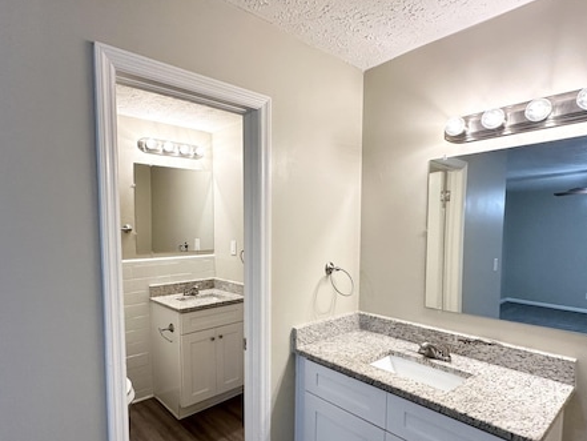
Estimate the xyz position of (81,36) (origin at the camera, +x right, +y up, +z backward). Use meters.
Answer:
(-0.67, 0.57, -1.08)

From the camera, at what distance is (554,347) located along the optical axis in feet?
4.71

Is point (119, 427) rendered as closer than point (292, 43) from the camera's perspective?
Yes

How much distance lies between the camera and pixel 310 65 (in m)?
1.82

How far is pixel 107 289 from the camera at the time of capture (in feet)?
3.51

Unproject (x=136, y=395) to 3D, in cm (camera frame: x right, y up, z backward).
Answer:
(-136, -151, -265)

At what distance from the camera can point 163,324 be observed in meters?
2.61

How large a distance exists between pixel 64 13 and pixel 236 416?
269 centimetres

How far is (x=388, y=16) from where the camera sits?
1.62 m

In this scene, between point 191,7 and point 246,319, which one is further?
point 246,319

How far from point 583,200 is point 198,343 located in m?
2.39

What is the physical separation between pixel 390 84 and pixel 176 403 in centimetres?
264

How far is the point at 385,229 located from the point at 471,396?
3.18ft

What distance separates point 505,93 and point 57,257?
6.18 feet

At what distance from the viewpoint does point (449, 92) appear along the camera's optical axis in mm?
1796

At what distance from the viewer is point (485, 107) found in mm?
1686

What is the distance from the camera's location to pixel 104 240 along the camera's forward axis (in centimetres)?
107

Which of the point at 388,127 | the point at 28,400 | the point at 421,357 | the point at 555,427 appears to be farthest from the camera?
the point at 388,127

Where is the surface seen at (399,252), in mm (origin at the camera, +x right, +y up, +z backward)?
(580, -194, -1930)

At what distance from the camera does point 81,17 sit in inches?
42.9

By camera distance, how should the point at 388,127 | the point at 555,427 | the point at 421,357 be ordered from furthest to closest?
1. the point at 388,127
2. the point at 421,357
3. the point at 555,427

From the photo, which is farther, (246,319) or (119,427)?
(246,319)

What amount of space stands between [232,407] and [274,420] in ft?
4.25
